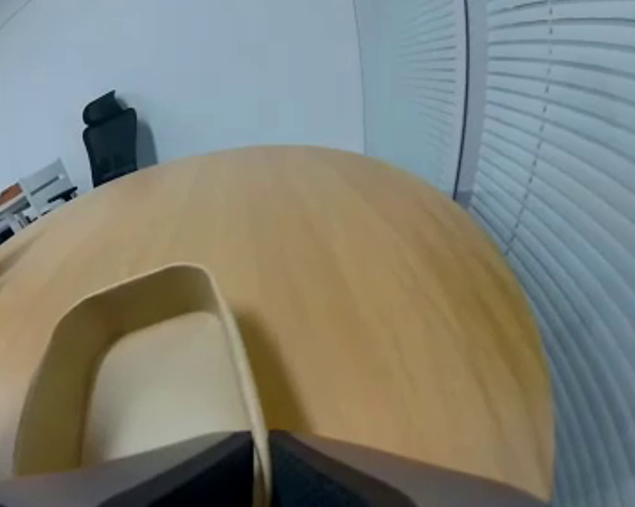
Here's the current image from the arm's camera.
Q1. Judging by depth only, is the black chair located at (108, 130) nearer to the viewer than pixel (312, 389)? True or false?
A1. false

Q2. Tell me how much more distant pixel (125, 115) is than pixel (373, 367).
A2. 126.5cm

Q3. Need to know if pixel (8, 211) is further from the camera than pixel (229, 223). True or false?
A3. true

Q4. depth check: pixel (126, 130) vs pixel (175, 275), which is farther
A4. pixel (126, 130)

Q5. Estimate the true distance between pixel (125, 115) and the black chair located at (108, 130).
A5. 16.5cm

